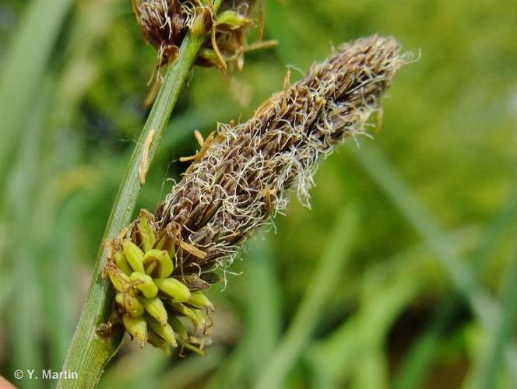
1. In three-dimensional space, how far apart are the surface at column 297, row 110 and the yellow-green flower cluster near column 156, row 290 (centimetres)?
1.8
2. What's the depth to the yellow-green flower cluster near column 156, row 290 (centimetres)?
7.3
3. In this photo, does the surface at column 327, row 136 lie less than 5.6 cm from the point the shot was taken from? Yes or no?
no
